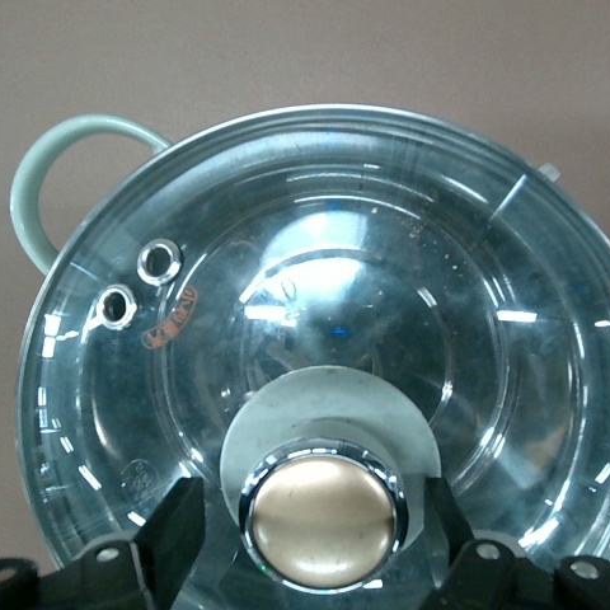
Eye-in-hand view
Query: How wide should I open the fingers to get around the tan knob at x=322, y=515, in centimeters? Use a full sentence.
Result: The real width of the tan knob at x=322, y=515 is roughly 3.7 cm.
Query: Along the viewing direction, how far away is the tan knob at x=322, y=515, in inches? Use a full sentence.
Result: Along the camera's viewing axis, the tan knob at x=322, y=515 is 5.0 in out.
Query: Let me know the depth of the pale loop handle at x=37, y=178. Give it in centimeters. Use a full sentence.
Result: The depth of the pale loop handle at x=37, y=178 is 19.1 cm.
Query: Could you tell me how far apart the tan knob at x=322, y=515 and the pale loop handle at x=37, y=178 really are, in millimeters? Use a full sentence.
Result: The tan knob at x=322, y=515 and the pale loop handle at x=37, y=178 are 168 mm apart.
